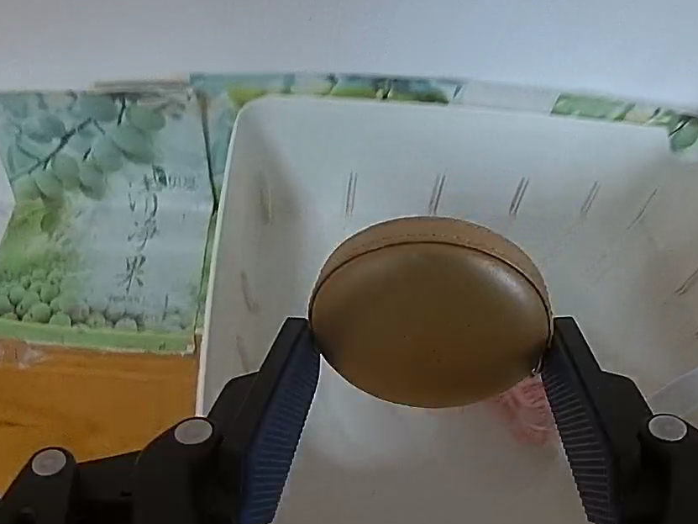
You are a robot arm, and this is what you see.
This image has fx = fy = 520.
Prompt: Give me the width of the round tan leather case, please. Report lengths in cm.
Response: roughly 5.1cm

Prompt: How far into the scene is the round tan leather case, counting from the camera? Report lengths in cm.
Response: roughly 10.2cm

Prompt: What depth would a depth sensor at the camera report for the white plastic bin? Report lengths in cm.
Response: roughly 38.9cm

